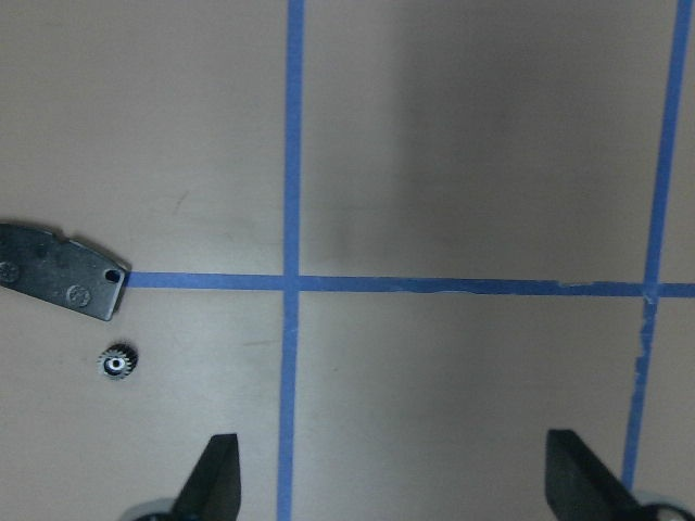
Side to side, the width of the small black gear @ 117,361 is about twenty-three millimetres.
